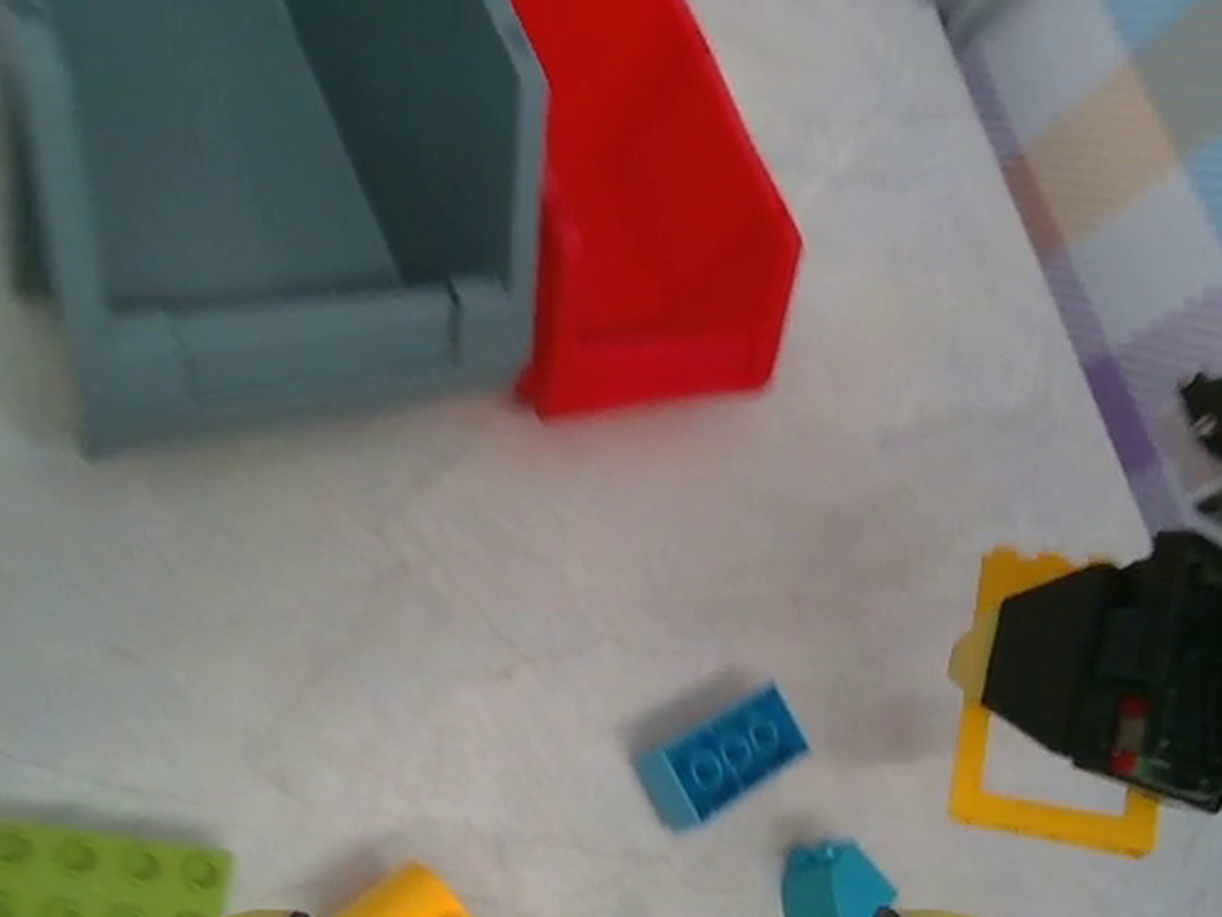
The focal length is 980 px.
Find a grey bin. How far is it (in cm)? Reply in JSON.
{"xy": [279, 192], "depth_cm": 38.2}
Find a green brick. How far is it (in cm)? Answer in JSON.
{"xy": [58, 890], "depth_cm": 25.4}
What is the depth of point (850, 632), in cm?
44.7
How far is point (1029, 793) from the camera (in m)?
0.464
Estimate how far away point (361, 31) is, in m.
0.370
